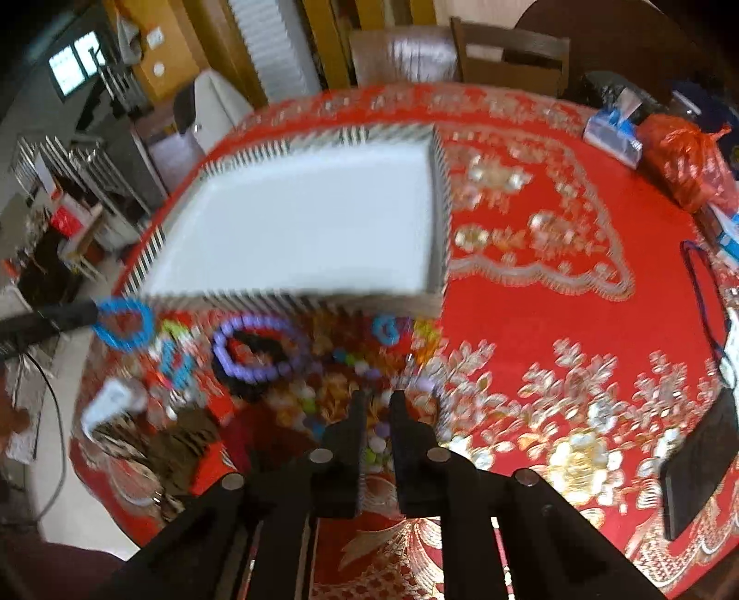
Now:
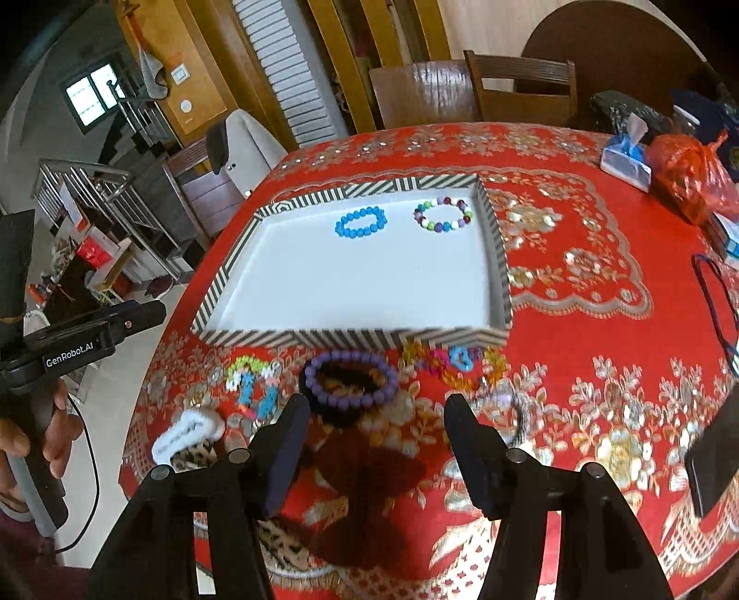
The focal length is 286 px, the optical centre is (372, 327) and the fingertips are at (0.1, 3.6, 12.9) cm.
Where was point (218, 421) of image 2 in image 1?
[139, 392]
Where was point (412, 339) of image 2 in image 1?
[325, 304]
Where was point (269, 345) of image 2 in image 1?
[190, 309]
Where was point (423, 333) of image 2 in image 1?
[334, 296]
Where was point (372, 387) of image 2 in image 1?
[279, 358]
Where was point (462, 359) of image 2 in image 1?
[387, 330]
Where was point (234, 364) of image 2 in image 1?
[160, 330]
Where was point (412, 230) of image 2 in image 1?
[356, 185]
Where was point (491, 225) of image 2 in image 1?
[441, 179]
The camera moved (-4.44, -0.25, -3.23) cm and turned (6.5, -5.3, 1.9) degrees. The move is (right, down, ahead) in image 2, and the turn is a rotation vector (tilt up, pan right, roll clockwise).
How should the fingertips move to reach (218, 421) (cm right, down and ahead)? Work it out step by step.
Same point in image 1: (139, 392)
Lens distortion: too large to triangulate
Depth by eye ≈ 23.4 cm
Right of the camera ≈ -14.8 cm
Down from the camera ≈ 9.0 cm
From the fingertips = (right, down, depth) - fingertips = (-14.8, 9.0, 23.4) - (0.1, 3.6, 12.9) = (-14.9, 5.4, 10.5) cm
Is that point where the fingertips would close? no
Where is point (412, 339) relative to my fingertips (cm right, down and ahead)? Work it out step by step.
Same point in image 1: (325, 304)
Lens distortion: small
With the camera's turn undone = (325, 304) rotated by (-6.5, 5.3, -1.9) degrees = (352, 338)
Parallax in x = 352 - 412 = -60 px
Pixels from centre = 352 - 372 = -20 px
Depth = (focal length × move right - pixels from centre × move ahead) / parallax = (286 × (-4.44) - (-20) × (-3.23)) / (-60) = (-1269.84 - 64.6) / (-60) = -1334.44 / (-60) = 22.2 cm
Right of the camera = (x - centre x) × depth / focal length = (412 - 372) × 22.2 / 286 = 3.1 cm
Down from the camera = (y - centre y) × depth / focal length = (339 - 327) × 22.2 / 286 = 0.9 cm
From the fingertips = (right, down, depth) - fingertips = (3.1, 0.9, 22.2) - (0.1, 3.6, 12.9) = (3.0, -2.7, 9.3) cm
Is that point where the fingertips would close? no
